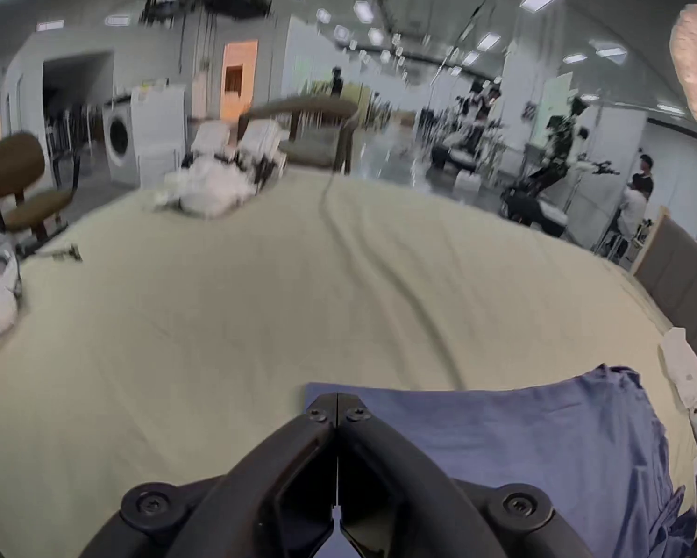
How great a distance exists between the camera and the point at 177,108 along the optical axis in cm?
165.7

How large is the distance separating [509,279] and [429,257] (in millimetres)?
185

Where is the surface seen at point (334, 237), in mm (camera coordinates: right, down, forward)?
(-26, -79, 499)

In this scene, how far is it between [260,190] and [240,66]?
7.258 metres

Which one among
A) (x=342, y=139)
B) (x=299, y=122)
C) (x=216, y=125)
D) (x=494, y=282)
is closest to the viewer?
(x=494, y=282)

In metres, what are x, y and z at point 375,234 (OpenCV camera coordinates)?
(0.056, -0.090, 0.532)

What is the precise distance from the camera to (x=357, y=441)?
0.077 metres

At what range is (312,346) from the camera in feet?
0.953

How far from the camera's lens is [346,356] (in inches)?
11.32

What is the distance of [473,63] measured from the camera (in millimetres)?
4727

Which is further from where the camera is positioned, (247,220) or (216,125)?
(216,125)

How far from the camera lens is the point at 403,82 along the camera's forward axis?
541.7cm

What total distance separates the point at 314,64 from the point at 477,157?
4766 mm

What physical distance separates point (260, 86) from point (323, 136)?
112.33 inches

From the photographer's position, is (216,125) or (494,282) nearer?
(494,282)

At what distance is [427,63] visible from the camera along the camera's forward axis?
16.305 feet

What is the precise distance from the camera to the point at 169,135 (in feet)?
5.565

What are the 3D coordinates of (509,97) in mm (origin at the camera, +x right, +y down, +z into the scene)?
(3311, -3655, 3892)

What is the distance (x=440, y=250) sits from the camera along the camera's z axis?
20.96 inches

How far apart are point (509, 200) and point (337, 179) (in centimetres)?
224.9

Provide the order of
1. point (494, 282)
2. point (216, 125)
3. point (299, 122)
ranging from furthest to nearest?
point (299, 122) → point (216, 125) → point (494, 282)

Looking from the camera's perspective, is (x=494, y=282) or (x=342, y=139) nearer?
(x=494, y=282)

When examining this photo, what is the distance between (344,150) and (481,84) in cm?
349.4
